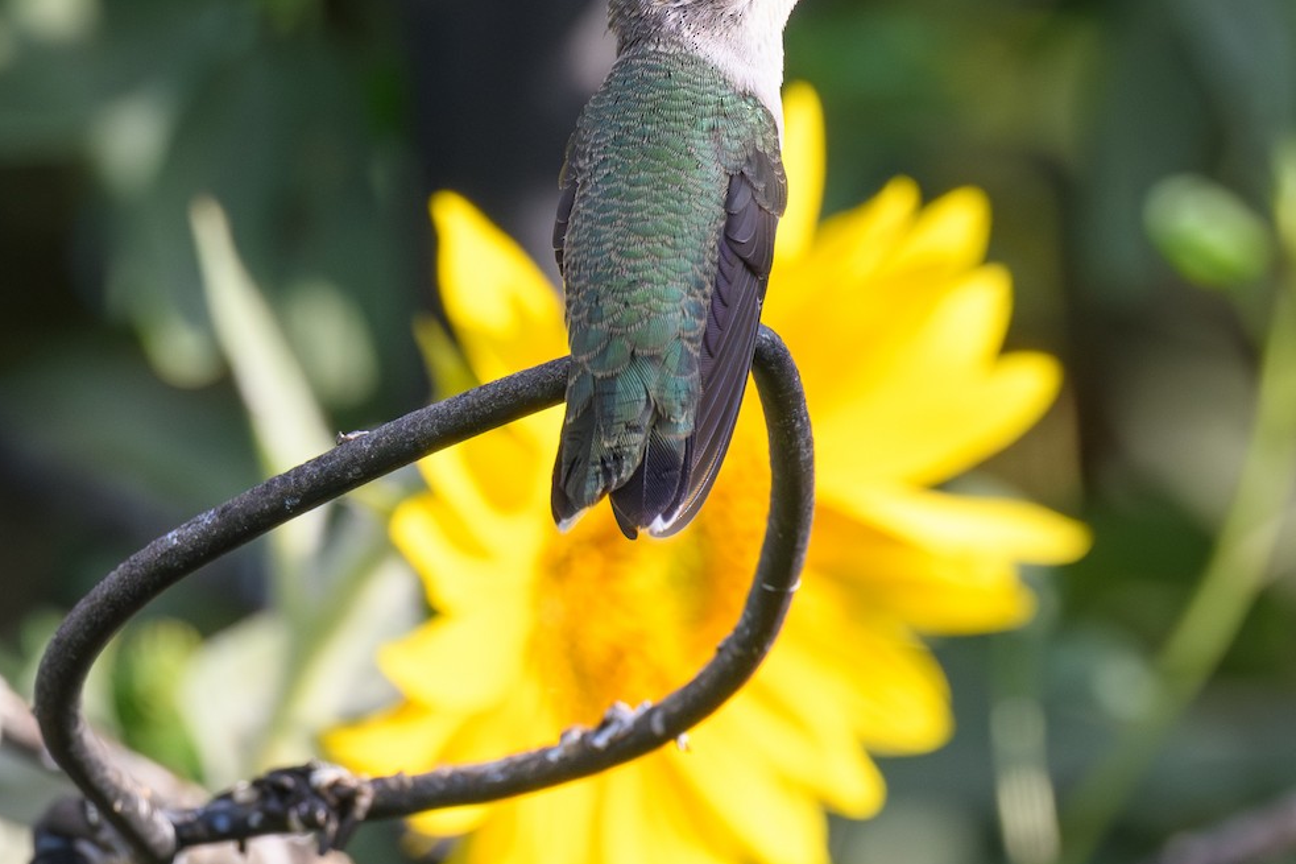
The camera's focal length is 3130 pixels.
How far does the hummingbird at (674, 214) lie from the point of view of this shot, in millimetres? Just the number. 294
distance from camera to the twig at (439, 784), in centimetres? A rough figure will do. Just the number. 27
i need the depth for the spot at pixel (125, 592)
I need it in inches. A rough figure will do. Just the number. 10
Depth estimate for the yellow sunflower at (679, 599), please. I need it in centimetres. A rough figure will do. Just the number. 33
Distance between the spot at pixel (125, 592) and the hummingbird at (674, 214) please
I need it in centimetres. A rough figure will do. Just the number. 7
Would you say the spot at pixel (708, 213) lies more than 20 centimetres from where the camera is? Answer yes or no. Yes.
